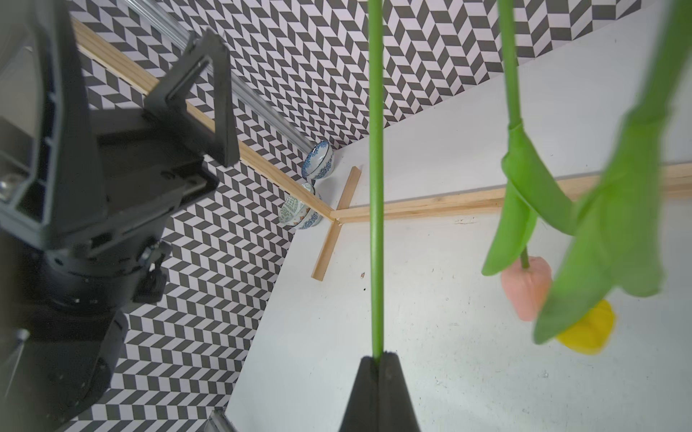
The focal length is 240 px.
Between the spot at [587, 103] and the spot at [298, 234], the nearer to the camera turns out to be the spot at [587, 103].
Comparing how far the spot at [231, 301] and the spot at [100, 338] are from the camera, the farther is the spot at [231, 301].
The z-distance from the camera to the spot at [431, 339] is 0.31 meters.
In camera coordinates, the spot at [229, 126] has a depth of 0.17 meters.
